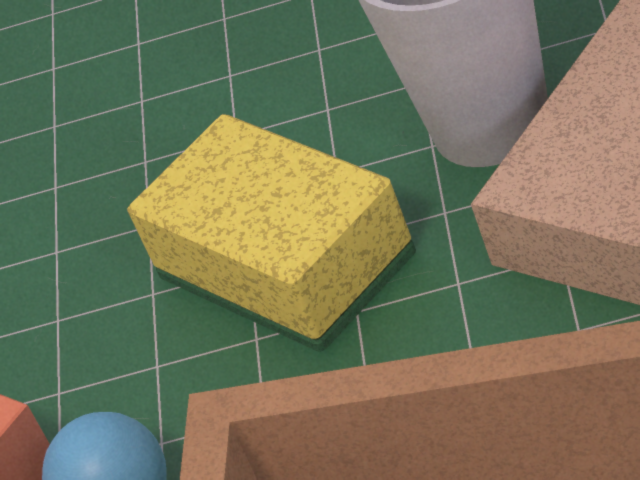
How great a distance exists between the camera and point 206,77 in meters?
1.020

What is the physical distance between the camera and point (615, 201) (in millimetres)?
852

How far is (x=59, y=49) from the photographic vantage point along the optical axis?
1.063 metres

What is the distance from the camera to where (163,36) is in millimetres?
1049

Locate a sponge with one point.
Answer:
(273,230)

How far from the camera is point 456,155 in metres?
0.934

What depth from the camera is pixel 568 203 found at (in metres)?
0.858

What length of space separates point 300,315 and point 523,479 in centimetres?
23.7

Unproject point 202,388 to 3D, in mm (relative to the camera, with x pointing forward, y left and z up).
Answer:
(894, 43, -54)

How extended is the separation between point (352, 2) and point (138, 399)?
218 mm

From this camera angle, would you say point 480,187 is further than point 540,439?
Yes

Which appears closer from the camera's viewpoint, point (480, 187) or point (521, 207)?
point (521, 207)

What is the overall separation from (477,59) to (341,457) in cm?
27.6

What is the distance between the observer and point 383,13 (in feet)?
2.880

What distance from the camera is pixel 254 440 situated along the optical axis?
0.644 meters

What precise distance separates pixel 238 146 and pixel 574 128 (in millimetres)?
128

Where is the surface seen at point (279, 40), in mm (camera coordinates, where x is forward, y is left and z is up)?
(1024, 17, 83)
